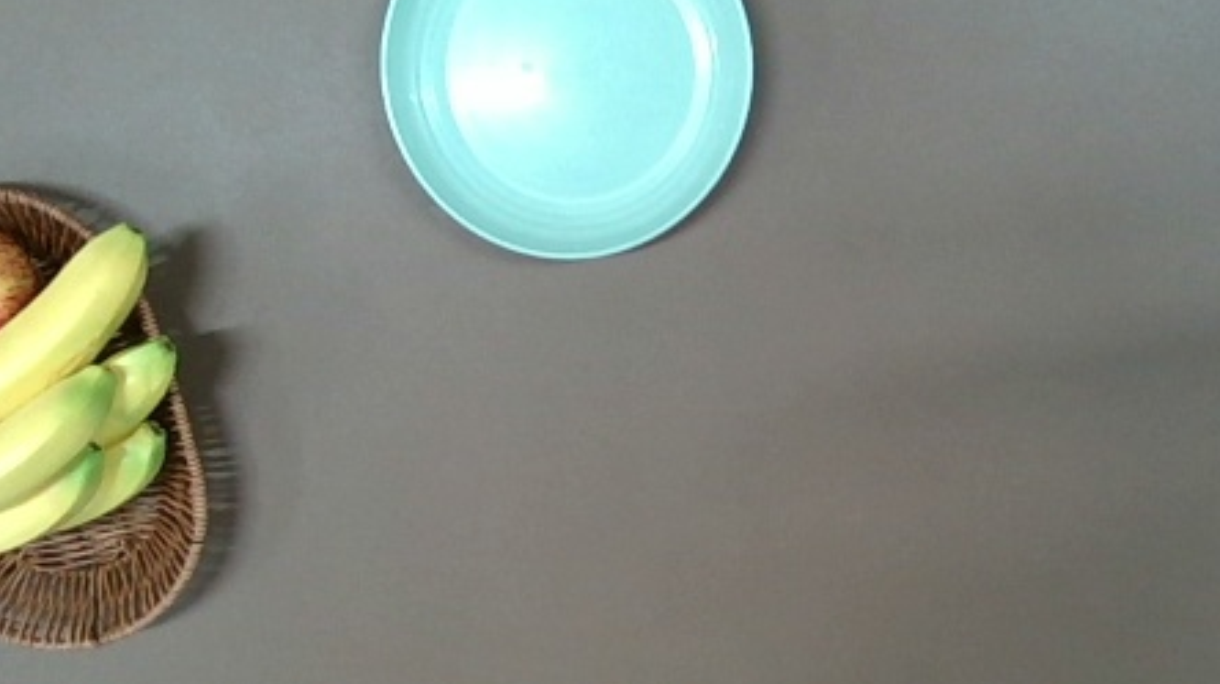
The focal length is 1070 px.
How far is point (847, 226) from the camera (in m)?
0.604
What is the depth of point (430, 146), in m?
0.581
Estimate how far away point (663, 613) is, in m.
0.659
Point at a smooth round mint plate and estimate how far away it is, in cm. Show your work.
Position in the image: (564, 50)
Opposite edges: (383, 65), (751, 65)
Span in the image = 751 − 383 = 368 px
Real span ≈ 19.6 cm
Depth = focal length × real span ÷ span in the image = 1070 × 19.6 ÷ 368 = 57.0 cm
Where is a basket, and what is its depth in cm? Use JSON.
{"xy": [83, 586], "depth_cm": 64.9}
